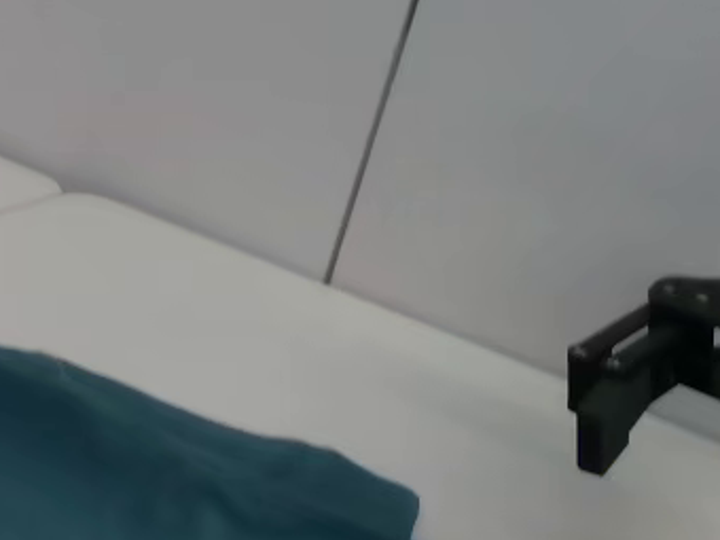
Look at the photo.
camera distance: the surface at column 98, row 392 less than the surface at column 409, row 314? yes
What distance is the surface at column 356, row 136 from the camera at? Depth: 82.0 cm.
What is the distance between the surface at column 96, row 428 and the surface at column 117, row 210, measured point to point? It comes to 34.1 cm.
